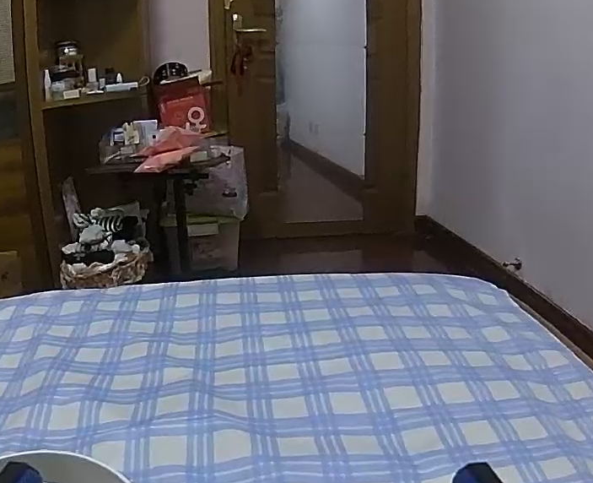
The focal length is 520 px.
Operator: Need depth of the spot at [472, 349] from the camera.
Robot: 0.53 m
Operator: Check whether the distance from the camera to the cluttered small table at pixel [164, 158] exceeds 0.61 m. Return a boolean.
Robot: True
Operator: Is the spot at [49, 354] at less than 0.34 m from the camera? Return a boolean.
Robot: False
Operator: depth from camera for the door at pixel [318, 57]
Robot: 2.23 m
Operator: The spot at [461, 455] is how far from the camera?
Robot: 0.37 m
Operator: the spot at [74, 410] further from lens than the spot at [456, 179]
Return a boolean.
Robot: False
